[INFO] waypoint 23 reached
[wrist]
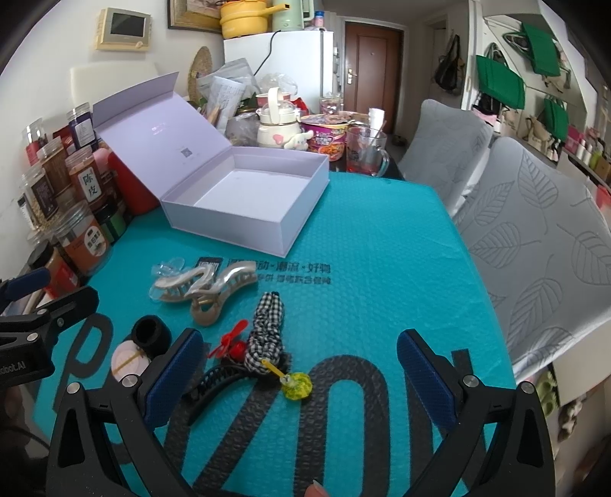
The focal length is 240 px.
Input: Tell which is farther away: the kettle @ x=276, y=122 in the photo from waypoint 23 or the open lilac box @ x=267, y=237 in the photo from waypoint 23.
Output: the kettle
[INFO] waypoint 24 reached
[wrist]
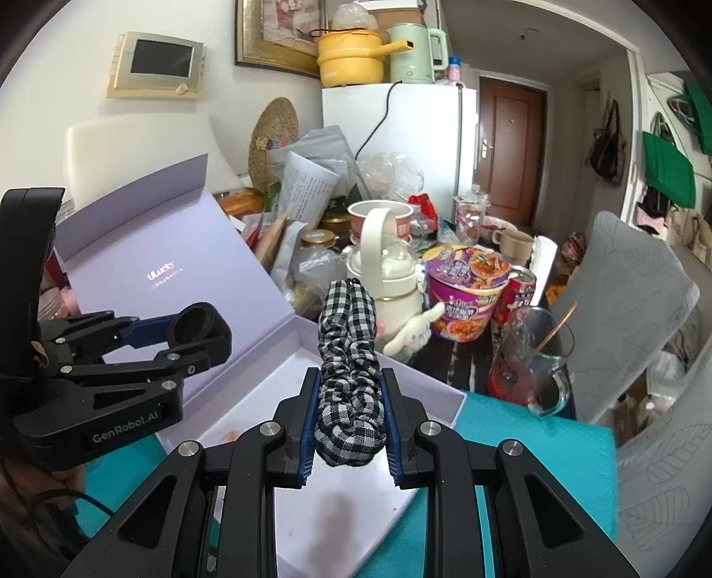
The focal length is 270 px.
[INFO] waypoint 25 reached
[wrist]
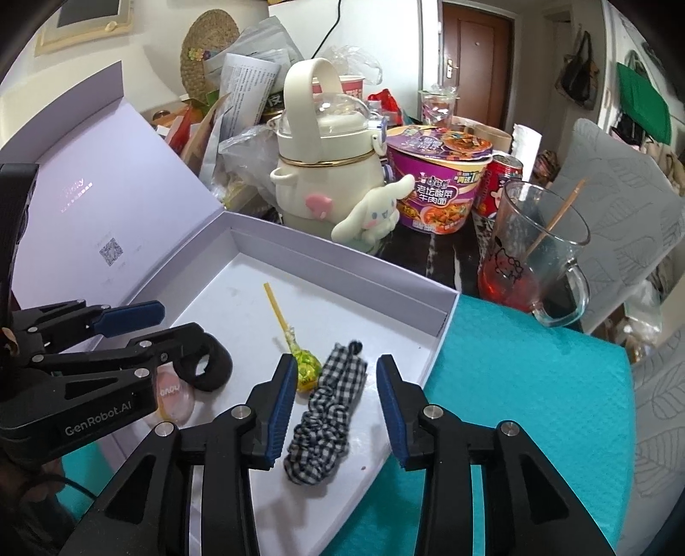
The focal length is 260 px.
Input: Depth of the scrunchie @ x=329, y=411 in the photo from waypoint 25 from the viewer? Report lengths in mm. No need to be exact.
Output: approximately 146 mm
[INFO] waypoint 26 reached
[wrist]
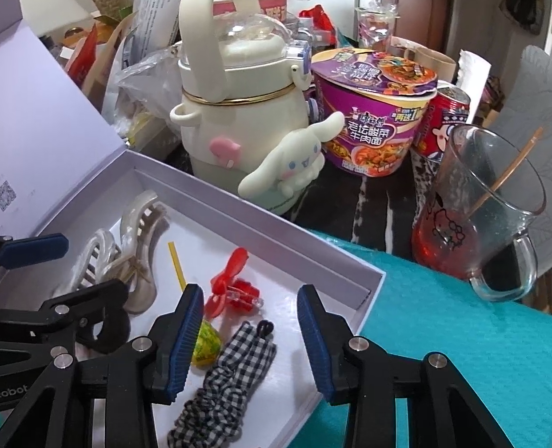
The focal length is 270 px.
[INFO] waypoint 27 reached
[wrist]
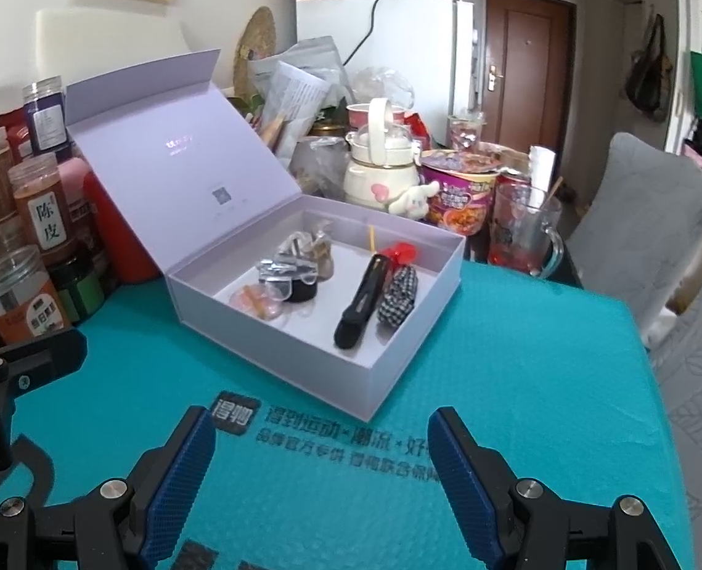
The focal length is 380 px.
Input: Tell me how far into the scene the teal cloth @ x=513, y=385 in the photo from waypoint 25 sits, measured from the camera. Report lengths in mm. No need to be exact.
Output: approximately 159 mm
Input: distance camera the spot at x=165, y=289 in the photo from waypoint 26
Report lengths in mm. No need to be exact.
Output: approximately 187 mm
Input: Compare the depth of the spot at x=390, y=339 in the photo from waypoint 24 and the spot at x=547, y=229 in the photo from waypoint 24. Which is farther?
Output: the spot at x=547, y=229 in the photo from waypoint 24
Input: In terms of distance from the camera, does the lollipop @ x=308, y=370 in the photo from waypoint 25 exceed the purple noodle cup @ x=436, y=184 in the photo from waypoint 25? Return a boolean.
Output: false
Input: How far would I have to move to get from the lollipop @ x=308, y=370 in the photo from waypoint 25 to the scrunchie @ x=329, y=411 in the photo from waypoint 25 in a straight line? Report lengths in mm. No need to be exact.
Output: approximately 30 mm
